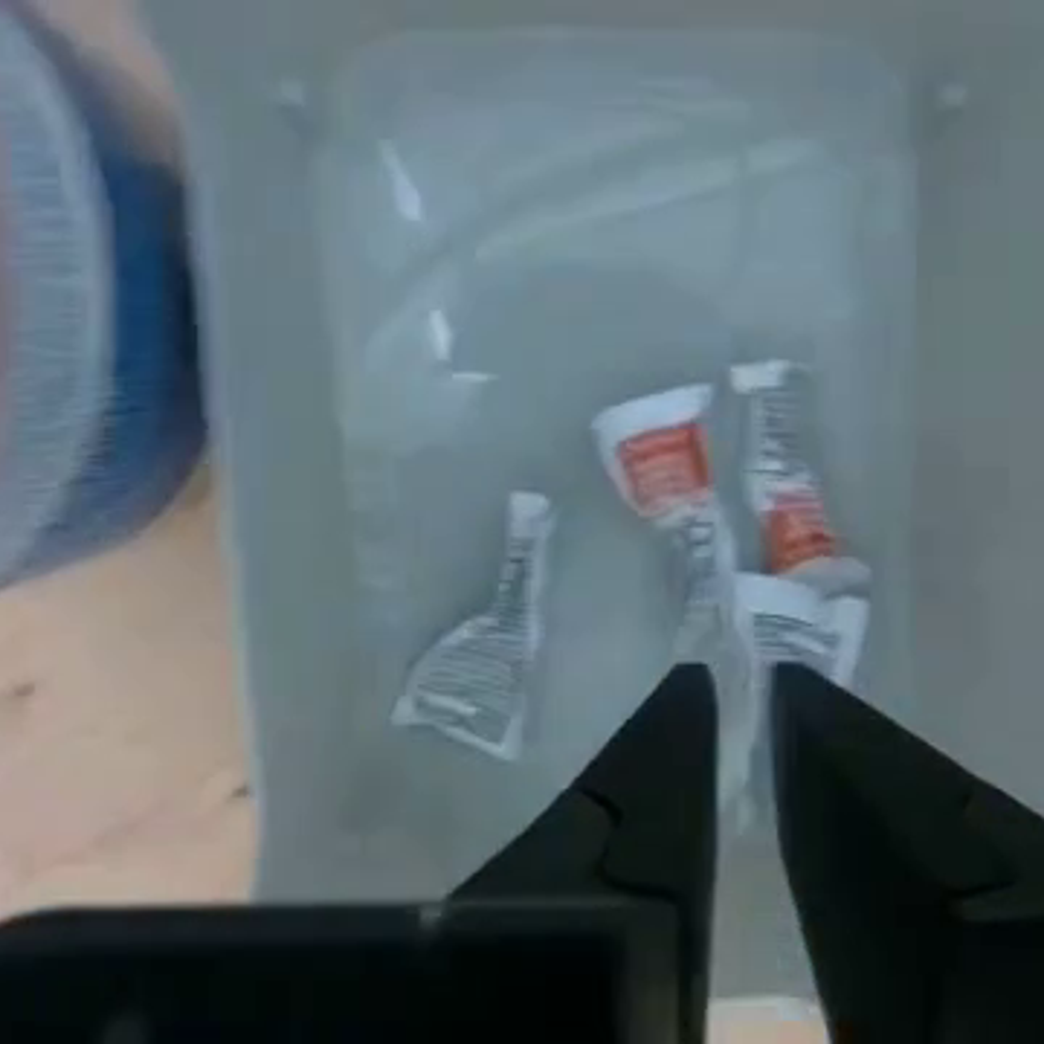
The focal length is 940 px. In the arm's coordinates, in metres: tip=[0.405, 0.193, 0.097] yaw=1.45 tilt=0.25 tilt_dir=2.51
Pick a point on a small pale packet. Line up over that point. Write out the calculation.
Small pale packet: pixel (732, 616)
Spot straight below the gripper: (642, 568)
Offset right in the picture ≈ 0.018 m
Offset up in the picture ≈ -0.011 m
Picture right, in the arm's axes = (cos(yaw), sin(yaw)) = (cos(1.45), sin(1.45)) = (0.121, 0.993)
Picture up, in the arm's axes = (-sin(yaw), cos(yaw)) = (-0.993, 0.121)
Move = offset right * picture right + offset up * picture up = 0.018 * (0.121, 0.993) + (-0.011) * (-0.993, 0.121) = (0.013, 0.017) m
New position = tip + move = (0.405, 0.193) + (0.013, 0.017) = (0.418, 0.210) m
Distance to move = sqrt(0.013^2 + 0.017^2) = 0.021 m
Lined up to begin with (within 0.02 m)? 0.021 >= 0.02, so no
